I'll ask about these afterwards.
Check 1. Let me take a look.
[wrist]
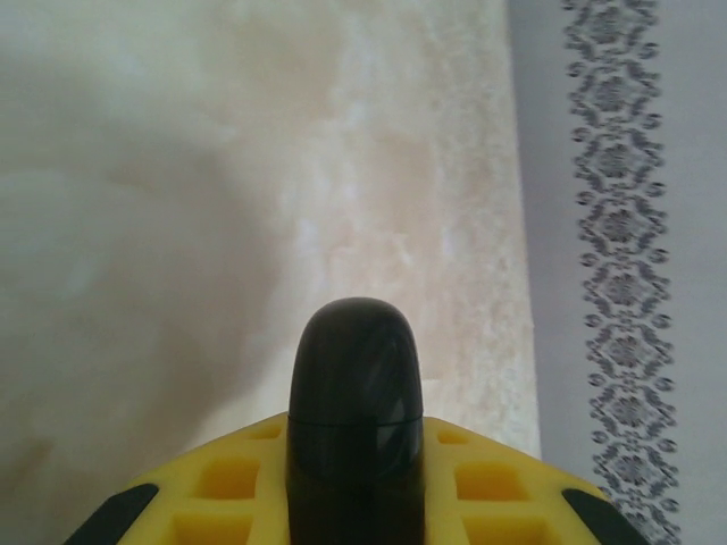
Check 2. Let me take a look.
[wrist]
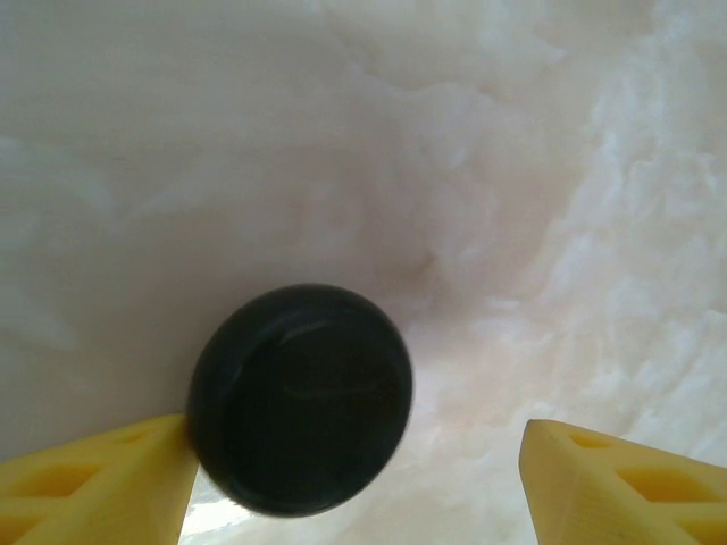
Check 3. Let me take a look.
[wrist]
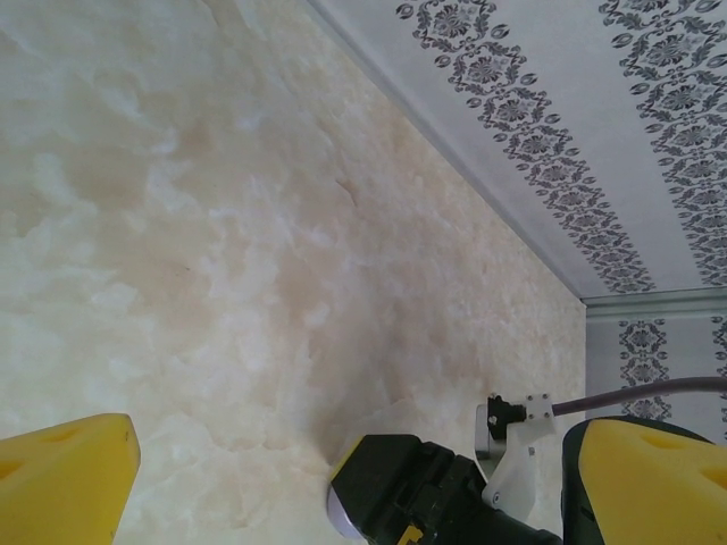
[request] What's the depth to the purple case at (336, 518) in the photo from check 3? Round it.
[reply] 30 centimetres.
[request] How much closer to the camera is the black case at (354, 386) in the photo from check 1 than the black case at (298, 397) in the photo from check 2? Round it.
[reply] 3 centimetres.
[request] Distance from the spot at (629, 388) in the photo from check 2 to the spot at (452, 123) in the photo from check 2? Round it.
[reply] 13 centimetres.
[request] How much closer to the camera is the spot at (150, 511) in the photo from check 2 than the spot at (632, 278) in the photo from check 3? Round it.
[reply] 65 centimetres.
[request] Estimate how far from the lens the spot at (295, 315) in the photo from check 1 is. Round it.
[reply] 13 centimetres.
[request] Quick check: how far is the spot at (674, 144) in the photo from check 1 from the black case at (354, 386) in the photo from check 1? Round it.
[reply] 44 centimetres.
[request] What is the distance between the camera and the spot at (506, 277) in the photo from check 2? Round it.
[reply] 13 centimetres.
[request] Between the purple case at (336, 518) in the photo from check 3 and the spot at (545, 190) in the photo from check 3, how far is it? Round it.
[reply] 45 centimetres.
